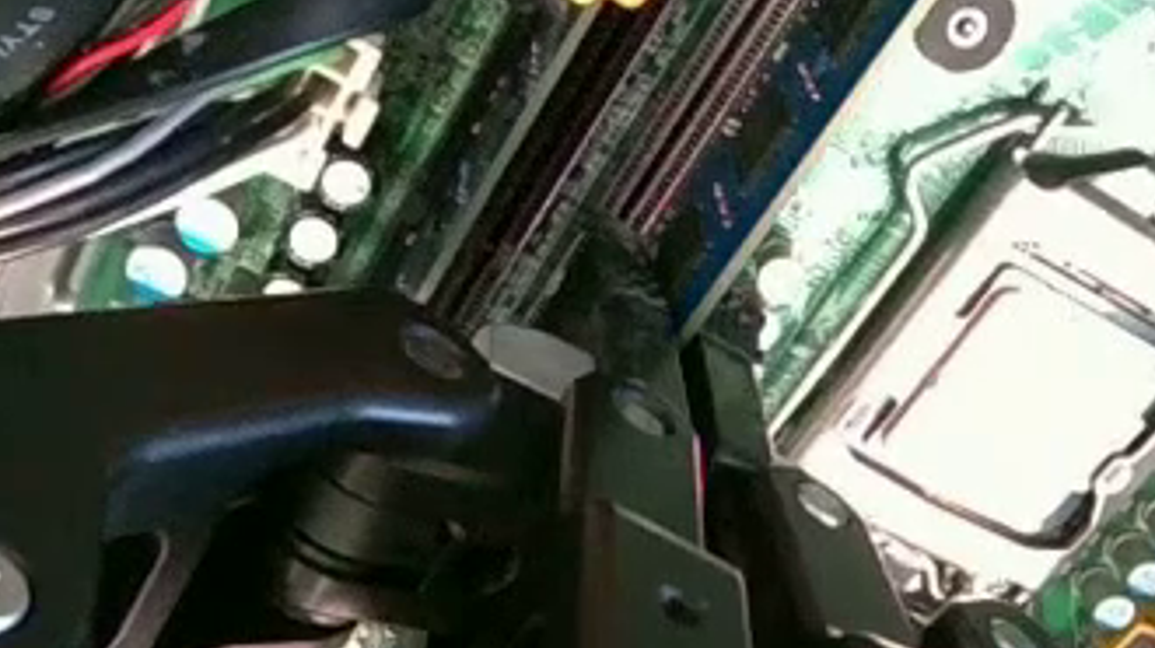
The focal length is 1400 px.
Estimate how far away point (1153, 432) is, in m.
0.19
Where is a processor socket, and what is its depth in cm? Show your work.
Location: (1055, 345)
Opposite edges: (895, 537), (1154, 228)
Size in the image = √((1154 - 895)² + (537 - 228)²) = 403 px
True size ≈ 5.4 cm
Depth = focal length · true size / size in the image = 1400 · 5.4 / 403 = 18.8 cm
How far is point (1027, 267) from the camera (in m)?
0.18
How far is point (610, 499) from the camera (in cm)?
11.0
